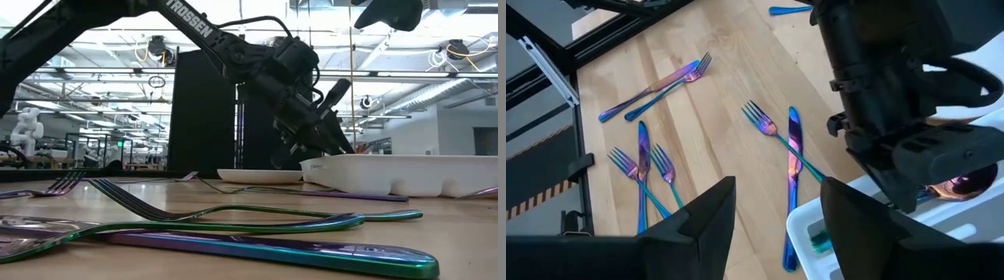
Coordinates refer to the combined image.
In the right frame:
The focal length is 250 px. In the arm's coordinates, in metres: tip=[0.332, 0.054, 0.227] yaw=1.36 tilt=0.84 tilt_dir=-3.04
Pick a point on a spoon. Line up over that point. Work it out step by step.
Spoon: pixel (957, 186)
Where the gripper would land: (827, 232)
Gap right in the image ≈ 0.143 m
Gap up in the image ≈ 0.041 m
Image right, in the arm's axes = (cos(yaw), sin(yaw)) = (cos(1.36), sin(1.36)) = (0.209, 0.978)
Image up, in the arm's axes = (-sin(yaw), cos(yaw)) = (-0.978, 0.209)
Move = gap right × image right + gap up × image up = 0.143 × (0.209, 0.978) + 0.041 × (-0.978, 0.209) = (-0.010, 0.148) m
Goal = tip + move = (0.332, 0.054) + (-0.010, 0.148) = (0.322, 0.202) m
Distance to move = √((-0.010)² + 0.148²) = 0.148 m
Lined up to begin with (within 0.02 m)? 0.148 ≥ 0.02, so no
